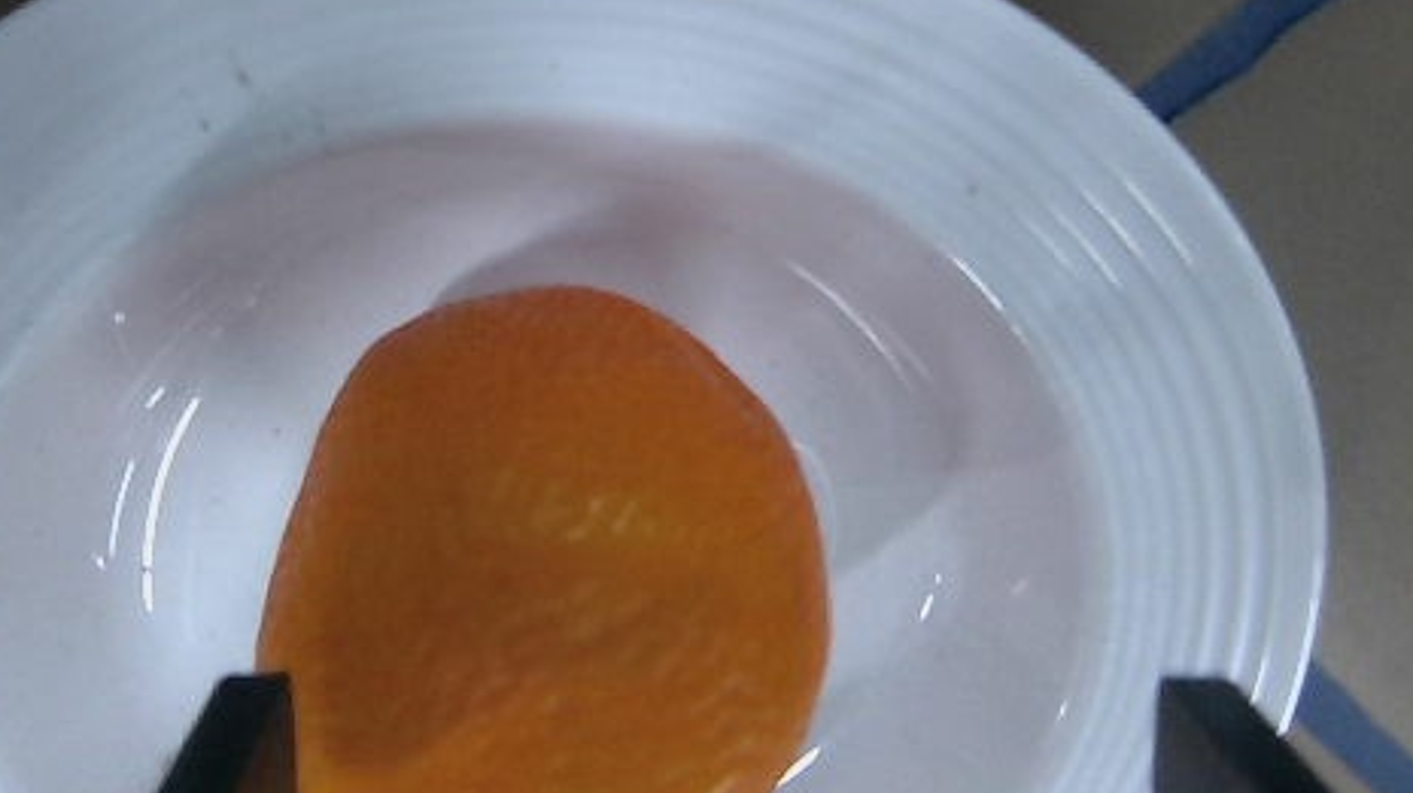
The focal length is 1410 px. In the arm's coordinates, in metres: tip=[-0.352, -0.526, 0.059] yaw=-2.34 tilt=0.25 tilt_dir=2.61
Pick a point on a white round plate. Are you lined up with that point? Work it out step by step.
White round plate: pixel (50, 344)
Going straight down, the gripper lands at: (710, 720)
Offset right in the picture ≈ -0.081 m
Offset up in the picture ≈ 0.033 m
Picture right, in the arm's axes = (cos(yaw), sin(yaw)) = (cos(-2.34), sin(-2.34)) = (-0.696, -0.718)
Picture up, in the arm's axes = (-sin(yaw), cos(yaw)) = (0.718, -0.696)
Move = offset right · picture right + offset up · picture up = -0.081 · (-0.696, -0.718) + 0.033 · (0.718, -0.696) = (0.080, 0.035) m
Goal = tip + move = (-0.352, -0.526) + (0.080, 0.035) = (-0.272, -0.491) m
Length of the move = √(0.080² + 0.035²) = 0.087 m
Lined up (within 0.02 m)? 0.087 ≥ 0.02, so no
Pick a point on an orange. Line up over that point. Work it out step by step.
Orange: pixel (548, 612)
Going straight down, the gripper lands at: (710, 720)
Offset right in the picture ≈ -0.017 m
Offset up in the picture ≈ 0.021 m
Picture right, in the arm's axes = (cos(yaw), sin(yaw)) = (cos(-2.34), sin(-2.34)) = (-0.696, -0.718)
Picture up, in the arm's axes = (-sin(yaw), cos(yaw)) = (0.718, -0.696)
Move = offset right · picture right + offset up · picture up = -0.017 · (-0.696, -0.718) + 0.021 · (0.718, -0.696) = (0.027, -0.002) m
Goal = tip + move = (-0.352, -0.526) + (0.027, -0.002) = (-0.325, -0.528) m
Length of the move = √(0.027² + (-0.002)²) = 0.027 m
Lined up already (within 0.02 m)? 0.027 ≥ 0.02, so no
